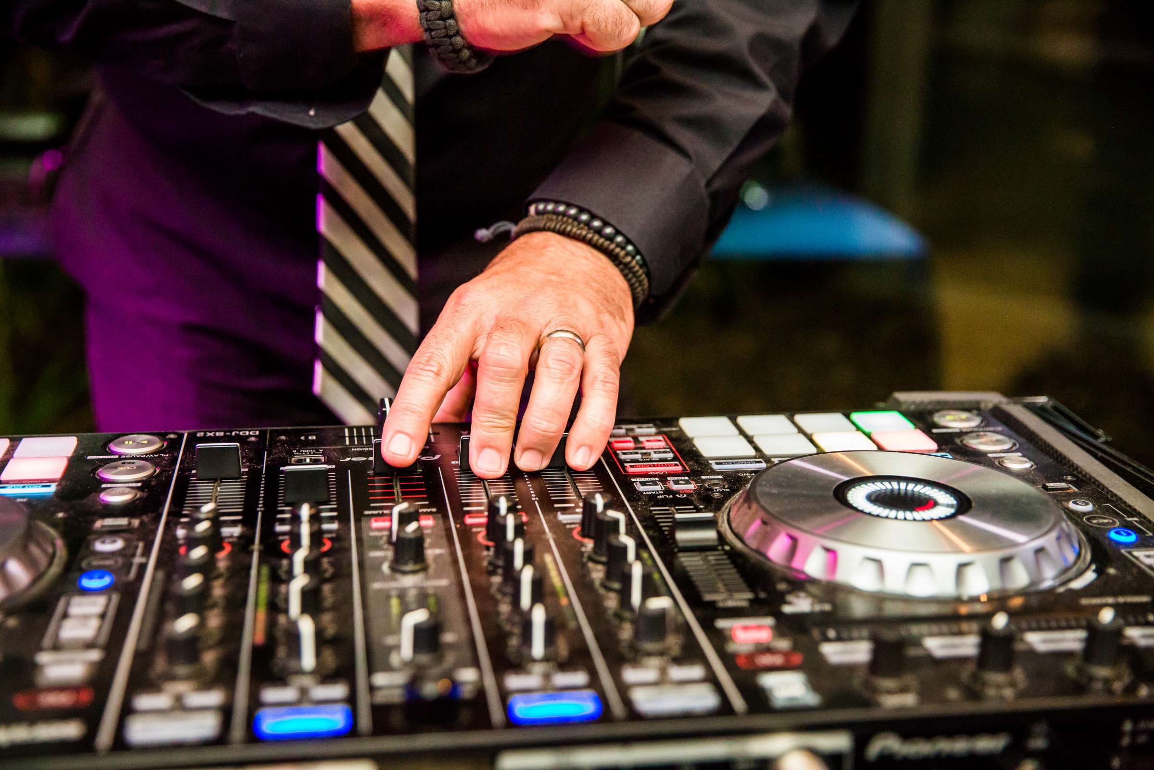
Less than 0.4 m between the lens and the silver jog wheel platter at <906, 524>? Return JSON. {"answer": false}
Which is the far one, point <1030, 541> or the paracord wristband at <592, 238>? Return JSON. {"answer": "paracord wristband at <592, 238>"}
Please tell me the depth of the black and white striped necktie as seen from the camera. Answer in metres. Return JSON. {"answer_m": 1.039}
Estimate the real-world distance between the paracord wristband at <592, 238> and the silver jog wheel platter at <906, 524>. Answer in metres. Return JSON. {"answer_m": 0.294}
